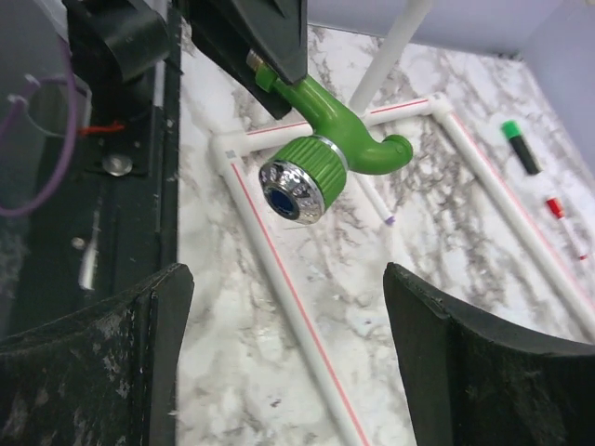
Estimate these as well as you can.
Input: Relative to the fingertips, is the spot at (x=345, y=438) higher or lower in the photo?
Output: lower
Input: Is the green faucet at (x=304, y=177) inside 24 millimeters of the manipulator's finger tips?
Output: no
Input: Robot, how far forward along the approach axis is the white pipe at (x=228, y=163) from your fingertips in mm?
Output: 253 millimeters
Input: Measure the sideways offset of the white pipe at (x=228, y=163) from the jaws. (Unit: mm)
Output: left 78 millimeters
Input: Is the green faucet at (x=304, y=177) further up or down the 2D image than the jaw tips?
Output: up
